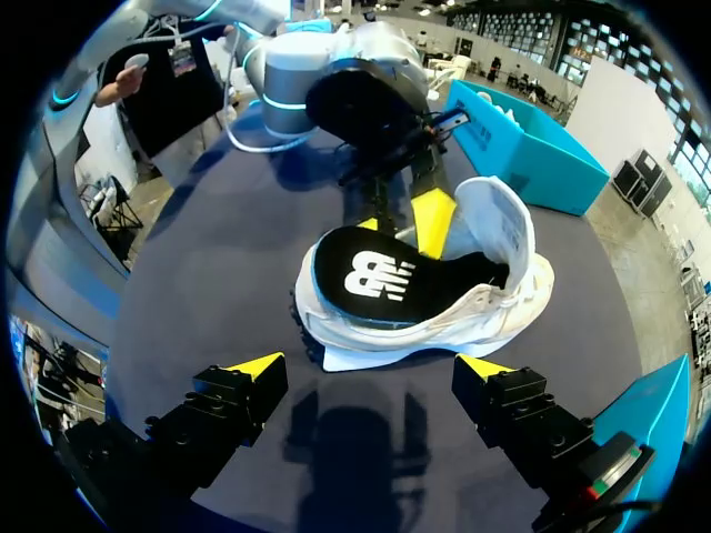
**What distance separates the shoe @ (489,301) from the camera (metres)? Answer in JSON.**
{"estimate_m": 0.149}

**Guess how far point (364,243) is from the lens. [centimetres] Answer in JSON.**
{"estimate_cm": 13.5}

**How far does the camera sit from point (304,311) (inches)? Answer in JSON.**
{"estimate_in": 5.8}

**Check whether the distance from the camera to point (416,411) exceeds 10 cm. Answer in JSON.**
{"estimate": true}

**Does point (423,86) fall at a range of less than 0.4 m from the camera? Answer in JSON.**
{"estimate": true}

